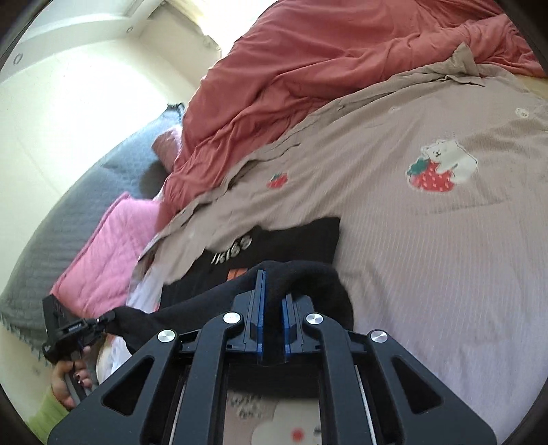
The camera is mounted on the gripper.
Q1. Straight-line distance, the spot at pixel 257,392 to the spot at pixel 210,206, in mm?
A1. 540

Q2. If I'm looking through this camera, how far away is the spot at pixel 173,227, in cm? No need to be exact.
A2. 66

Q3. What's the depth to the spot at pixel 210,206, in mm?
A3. 618

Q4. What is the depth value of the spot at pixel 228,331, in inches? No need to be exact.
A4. 3

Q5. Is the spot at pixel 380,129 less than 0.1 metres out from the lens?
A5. No

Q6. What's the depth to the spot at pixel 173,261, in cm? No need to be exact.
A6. 55

